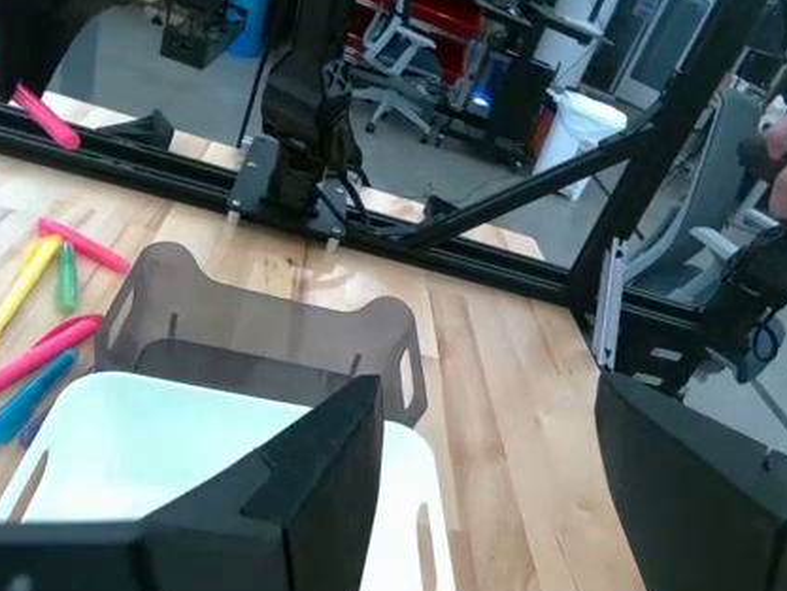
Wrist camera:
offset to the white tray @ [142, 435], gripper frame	Left: 6.9 inches, down: 5.1 inches, forward: 7.6 inches
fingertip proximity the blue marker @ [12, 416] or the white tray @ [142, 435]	The white tray
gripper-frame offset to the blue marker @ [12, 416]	Left: 10.3 inches, down: 5.1 inches, forward: 8.5 inches
